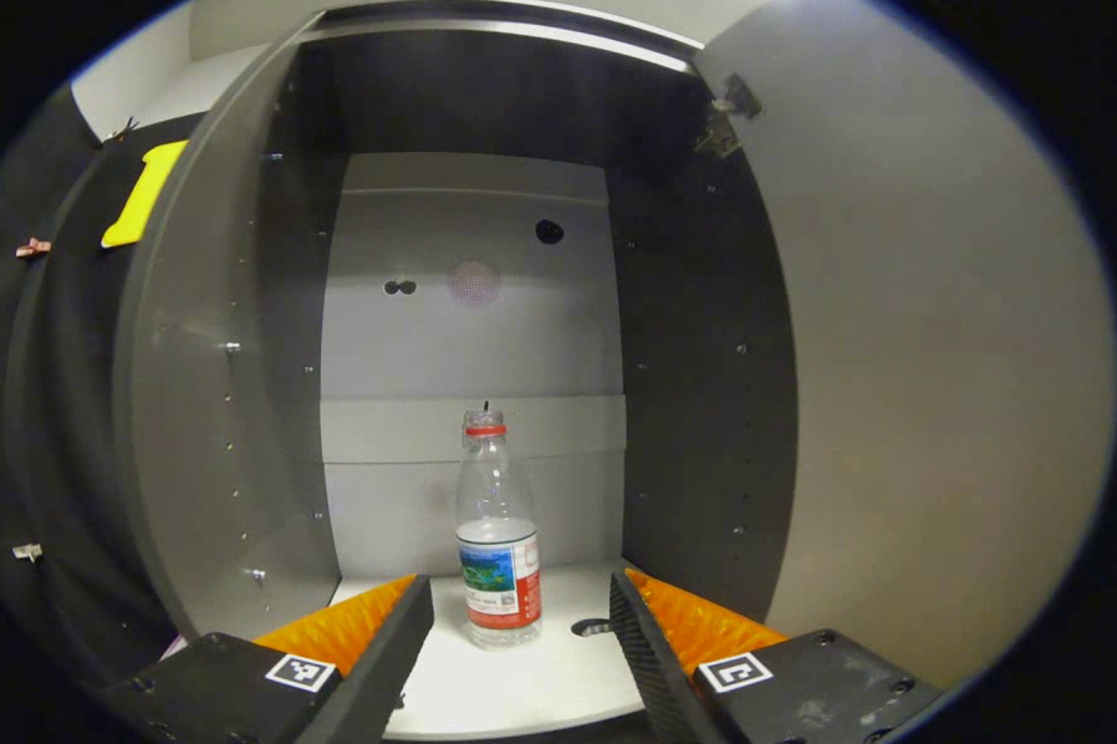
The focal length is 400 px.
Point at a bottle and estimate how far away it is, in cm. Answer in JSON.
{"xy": [499, 550], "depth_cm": 26.6}
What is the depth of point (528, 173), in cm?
46.4
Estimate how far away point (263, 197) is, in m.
0.209
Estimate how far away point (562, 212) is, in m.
0.470
